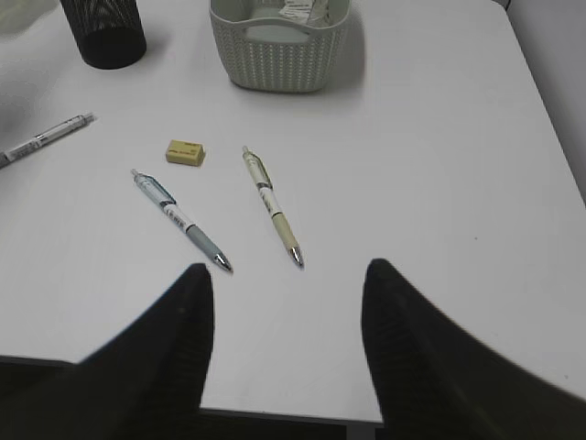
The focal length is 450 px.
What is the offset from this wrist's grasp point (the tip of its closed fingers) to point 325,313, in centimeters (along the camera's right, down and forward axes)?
(2.5, 6.2, 23.3)

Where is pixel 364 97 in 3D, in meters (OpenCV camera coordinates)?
(0.081, -0.122, 0.519)

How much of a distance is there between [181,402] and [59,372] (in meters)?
0.293

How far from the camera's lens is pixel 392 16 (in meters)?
0.627

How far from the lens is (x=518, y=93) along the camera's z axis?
0.533 m

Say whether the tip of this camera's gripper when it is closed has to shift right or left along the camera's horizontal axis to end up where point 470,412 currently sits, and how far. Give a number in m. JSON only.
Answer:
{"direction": "right", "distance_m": 0.024}

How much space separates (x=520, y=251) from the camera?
1.306ft

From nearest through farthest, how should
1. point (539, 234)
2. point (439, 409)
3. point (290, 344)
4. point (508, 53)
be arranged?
point (439, 409)
point (290, 344)
point (539, 234)
point (508, 53)

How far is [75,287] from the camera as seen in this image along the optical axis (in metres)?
0.361

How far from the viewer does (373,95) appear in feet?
1.708

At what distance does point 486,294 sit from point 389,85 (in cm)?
27.2

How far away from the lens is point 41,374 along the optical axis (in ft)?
1.090

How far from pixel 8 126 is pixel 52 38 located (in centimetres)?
15.6

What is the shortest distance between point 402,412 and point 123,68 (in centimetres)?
53.5

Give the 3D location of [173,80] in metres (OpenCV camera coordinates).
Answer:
(-0.141, -0.143, 0.523)

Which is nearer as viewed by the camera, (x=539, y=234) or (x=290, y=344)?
(x=290, y=344)

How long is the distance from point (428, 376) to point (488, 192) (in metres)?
0.401

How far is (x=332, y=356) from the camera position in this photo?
1.098 feet

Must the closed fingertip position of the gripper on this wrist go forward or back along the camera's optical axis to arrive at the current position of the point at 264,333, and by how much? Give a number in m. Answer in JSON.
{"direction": "forward", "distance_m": 0.222}

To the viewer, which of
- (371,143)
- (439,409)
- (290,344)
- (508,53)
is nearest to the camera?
(439,409)

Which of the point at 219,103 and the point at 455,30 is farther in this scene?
the point at 455,30

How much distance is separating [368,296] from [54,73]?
53.2cm

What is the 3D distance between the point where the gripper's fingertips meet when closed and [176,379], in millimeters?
42

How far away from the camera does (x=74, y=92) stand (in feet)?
1.650

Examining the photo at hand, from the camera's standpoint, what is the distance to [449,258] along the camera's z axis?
390mm

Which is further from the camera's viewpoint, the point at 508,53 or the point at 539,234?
the point at 508,53

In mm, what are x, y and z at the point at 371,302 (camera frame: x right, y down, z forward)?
(19, 24, 110)
